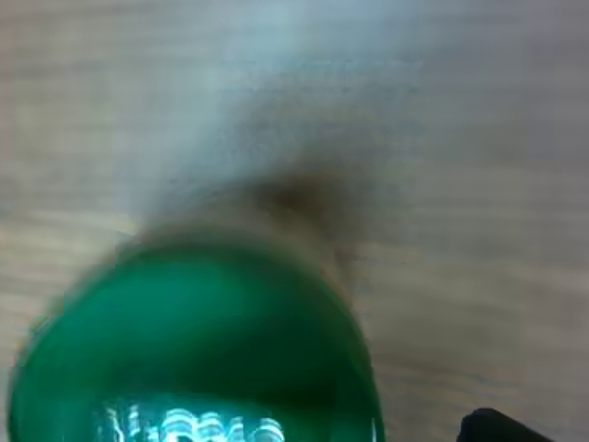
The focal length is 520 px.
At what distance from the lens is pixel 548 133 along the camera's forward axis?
0.159 meters

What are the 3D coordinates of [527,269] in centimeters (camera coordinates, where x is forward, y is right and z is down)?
(16.6, 6.8, 1.5)

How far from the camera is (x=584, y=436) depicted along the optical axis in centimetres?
17.6

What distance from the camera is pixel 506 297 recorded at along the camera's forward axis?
6.60 inches

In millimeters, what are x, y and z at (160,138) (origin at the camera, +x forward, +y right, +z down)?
(158, -42, -26)

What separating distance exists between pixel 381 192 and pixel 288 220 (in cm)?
2.9

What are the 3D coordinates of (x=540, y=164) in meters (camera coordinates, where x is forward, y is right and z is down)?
(0.161, 0.069, -0.016)

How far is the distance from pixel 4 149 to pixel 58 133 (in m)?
0.020

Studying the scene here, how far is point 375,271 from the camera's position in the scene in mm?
166

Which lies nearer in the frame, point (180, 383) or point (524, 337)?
point (180, 383)

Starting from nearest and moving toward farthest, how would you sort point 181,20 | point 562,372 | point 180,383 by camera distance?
point 180,383 < point 181,20 < point 562,372

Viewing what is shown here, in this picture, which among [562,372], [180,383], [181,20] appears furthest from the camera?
[562,372]

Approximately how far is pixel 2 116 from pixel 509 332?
17.3 centimetres

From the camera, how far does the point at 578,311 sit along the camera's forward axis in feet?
0.553

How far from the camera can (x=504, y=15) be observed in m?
0.154

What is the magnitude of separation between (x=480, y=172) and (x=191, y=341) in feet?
0.370

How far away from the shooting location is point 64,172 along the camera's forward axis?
0.159 m

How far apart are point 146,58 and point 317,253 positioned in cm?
7.9

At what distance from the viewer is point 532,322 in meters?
0.169

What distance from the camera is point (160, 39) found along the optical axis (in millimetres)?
153

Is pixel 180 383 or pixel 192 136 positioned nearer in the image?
pixel 180 383

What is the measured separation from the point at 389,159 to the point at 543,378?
84 millimetres

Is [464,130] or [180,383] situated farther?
[464,130]
